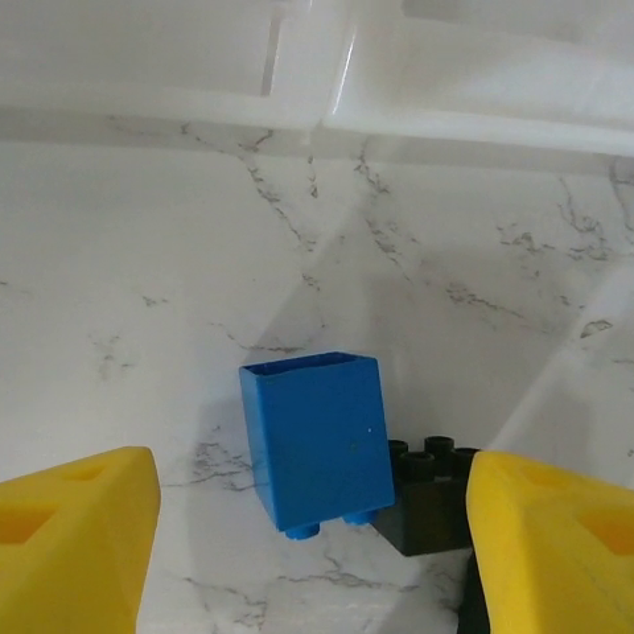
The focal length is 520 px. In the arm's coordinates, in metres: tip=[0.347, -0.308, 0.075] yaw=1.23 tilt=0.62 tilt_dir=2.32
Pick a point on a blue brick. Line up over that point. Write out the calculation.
Blue brick: pixel (315, 443)
Spot straight below the gripper: (274, 441)
Gap right in the image: about 0.010 m
Gap up in the image: about -0.001 m
Image right, in the arm's axes = (cos(yaw), sin(yaw)) = (cos(1.23), sin(1.23)) = (0.334, 0.942)
Image up, in the arm's axes = (-sin(yaw), cos(yaw)) = (-0.942, 0.334)
Move = gap right * image right + gap up * image up = 0.010 * (0.334, 0.942) + (-0.001) * (-0.942, 0.334) = (0.004, 0.009) m
New position = tip + move = (0.347, -0.308) + (0.004, 0.009) = (0.351, -0.299) m
Distance to move = sqrt(0.004^2 + 0.009^2) = 0.010 m
Lined up already (within 0.02 m)? 0.010 < 0.02, so yes
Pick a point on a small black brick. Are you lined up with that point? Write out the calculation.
Small black brick: pixel (427, 495)
Spot straight below the gripper: (274, 441)
Gap right in the image: about 0.041 m
Gap up in the image: about -0.016 m
Image right, in the arm's axes = (cos(yaw), sin(yaw)) = (cos(1.23), sin(1.23)) = (0.334, 0.942)
Image up, in the arm's axes = (-sin(yaw), cos(yaw)) = (-0.942, 0.334)
Move = gap right * image right + gap up * image up = 0.041 * (0.334, 0.942) + (-0.016) * (-0.942, 0.334) = (0.029, 0.033) m
New position = tip + move = (0.347, -0.308) + (0.029, 0.033) = (0.376, -0.275) m
Distance to move = sqrt(0.029^2 + 0.033^2) = 0.044 m
Lined up (within 0.02 m)? 0.044 >= 0.02, so no
